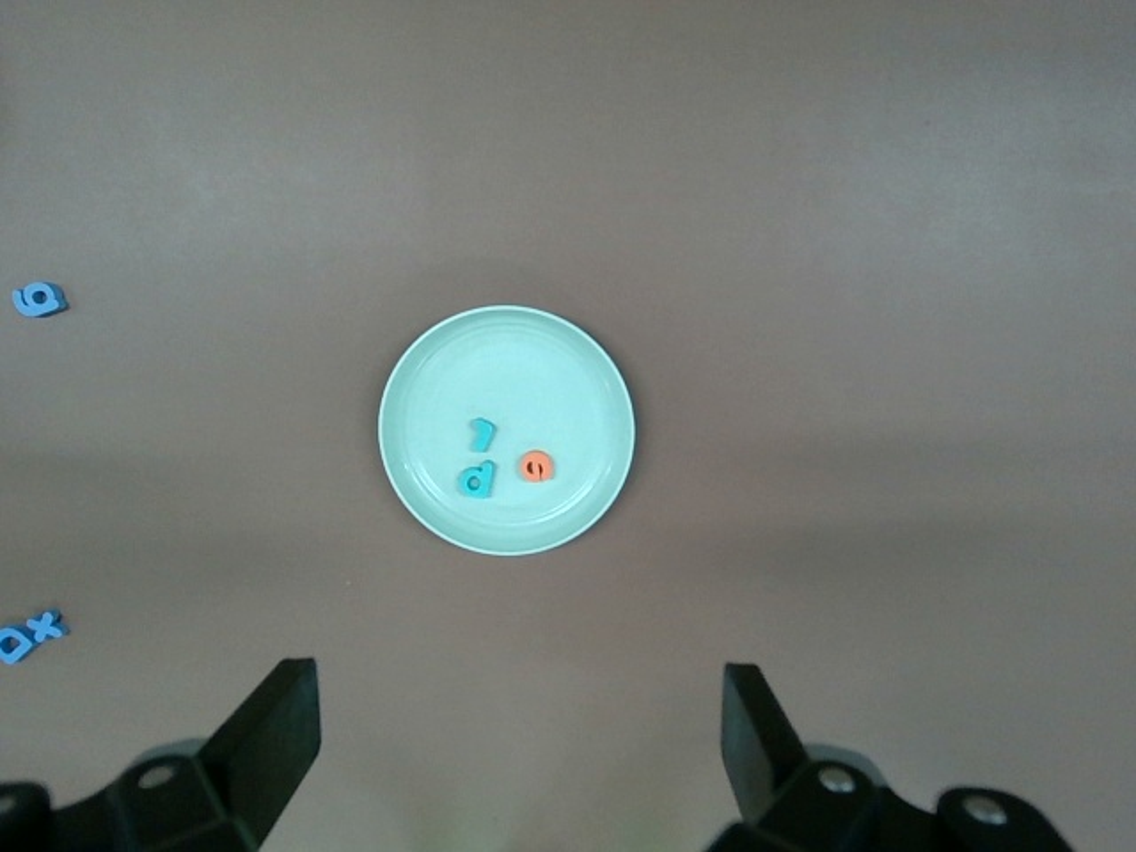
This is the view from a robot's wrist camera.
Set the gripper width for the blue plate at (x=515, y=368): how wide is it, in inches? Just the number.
7.8
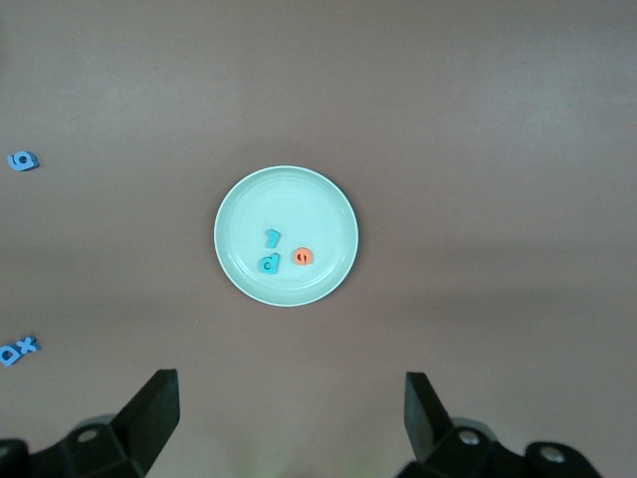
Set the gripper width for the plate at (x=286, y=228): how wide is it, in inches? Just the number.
7.8
